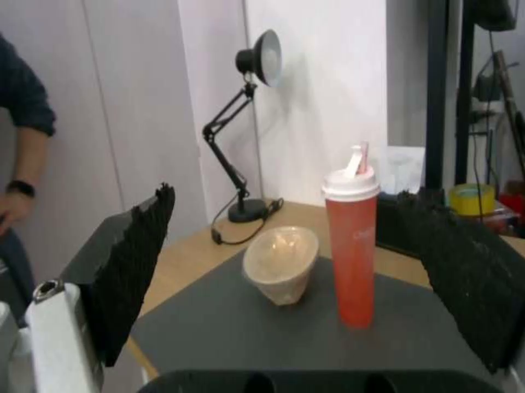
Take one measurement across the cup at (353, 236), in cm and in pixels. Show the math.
Actual size ≈ 6.7 cm
Edge pixels: (330, 240), (375, 234)
Size in the image = √((375 - 330)² + (240 - 234)²) = 45 px
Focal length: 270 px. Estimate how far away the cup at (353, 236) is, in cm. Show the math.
Depth = focal length × actual size / size in the image = 270 × 6.7 / 45 = 40.2 cm
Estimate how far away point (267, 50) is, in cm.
79.9
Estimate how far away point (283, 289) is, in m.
0.460
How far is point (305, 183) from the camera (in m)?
1.005
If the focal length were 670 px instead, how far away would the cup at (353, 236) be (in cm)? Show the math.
Depth = focal length × actual size / size in the image = 670 × 6.7 / 45 = 99.8 cm
